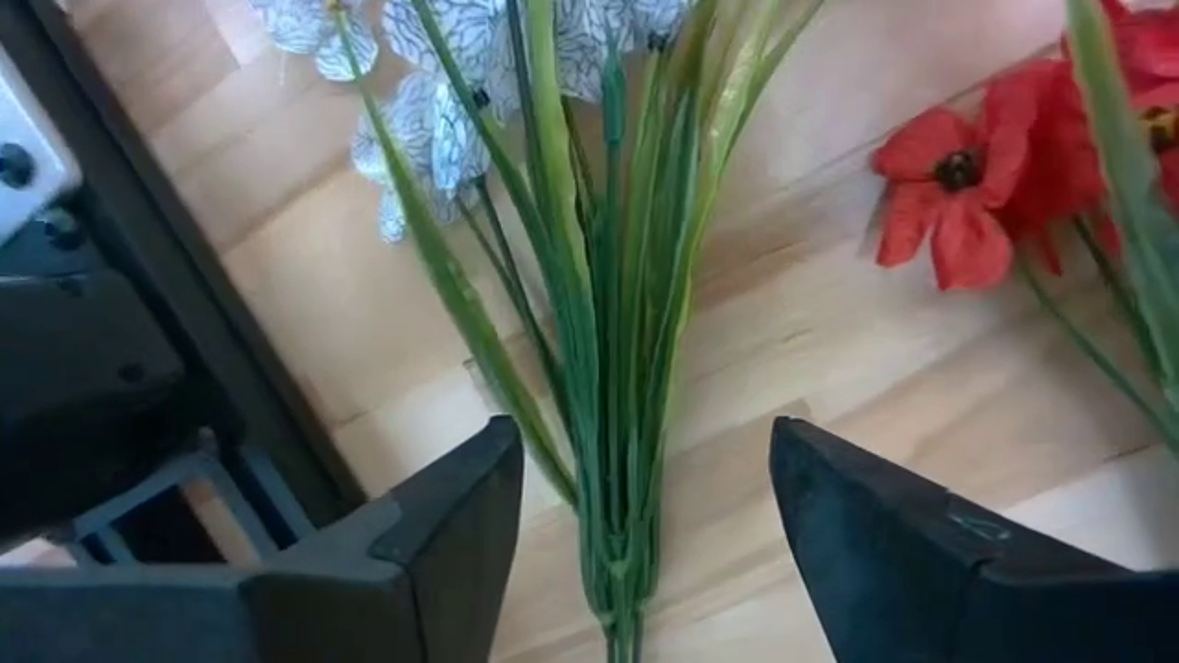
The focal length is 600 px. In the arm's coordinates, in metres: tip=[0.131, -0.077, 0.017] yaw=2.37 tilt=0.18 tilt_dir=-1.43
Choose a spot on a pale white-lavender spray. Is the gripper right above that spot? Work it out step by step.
Pale white-lavender spray: pixel (590, 332)
Where the gripper would land: (656, 400)
Offset right in the picture: about -0.015 m
Offset up in the picture: about 0.015 m
Picture right, in the arm's axes = (cos(yaw), sin(yaw)) = (cos(2.37), sin(2.37)) = (-0.717, 0.697)
Picture up, in the arm's axes = (-sin(yaw), cos(yaw)) = (-0.697, -0.717)
Move = offset right * picture right + offset up * picture up = -0.015 * (-0.717, 0.697) + 0.015 * (-0.697, -0.717) = (0.000, -0.021) m
New position = tip + move = (0.131, -0.077) + (0.000, -0.021) = (0.131, -0.098) m
Distance to move = sqrt(0.000^2 + (-0.021)^2) = 0.021 m
Lined up (within 0.02 m)? 0.021 >= 0.02, so no
